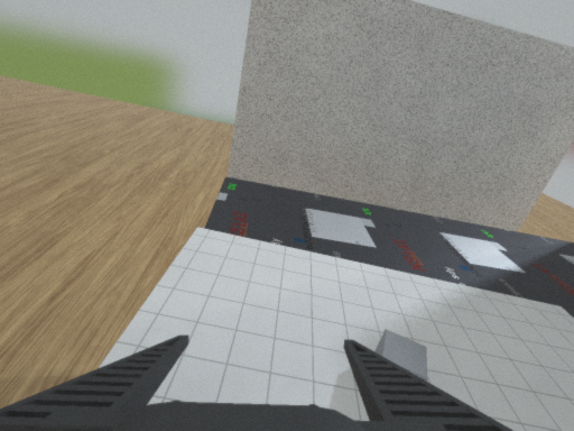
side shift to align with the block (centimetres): 9 right
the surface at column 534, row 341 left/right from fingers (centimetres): 25 right
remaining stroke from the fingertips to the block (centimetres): 6
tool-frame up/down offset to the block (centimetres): 3 down
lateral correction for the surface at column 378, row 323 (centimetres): 9 right
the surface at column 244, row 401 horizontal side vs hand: left
